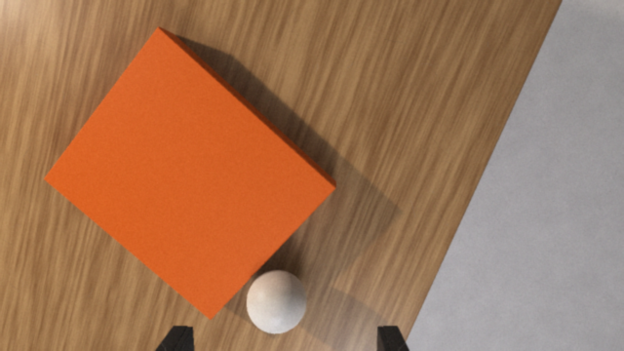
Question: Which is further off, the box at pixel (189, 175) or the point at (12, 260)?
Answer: the point at (12, 260)

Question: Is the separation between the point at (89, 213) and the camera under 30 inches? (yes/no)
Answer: yes

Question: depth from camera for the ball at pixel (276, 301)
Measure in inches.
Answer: 10.1 inches

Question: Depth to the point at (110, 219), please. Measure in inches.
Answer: 10.8 inches

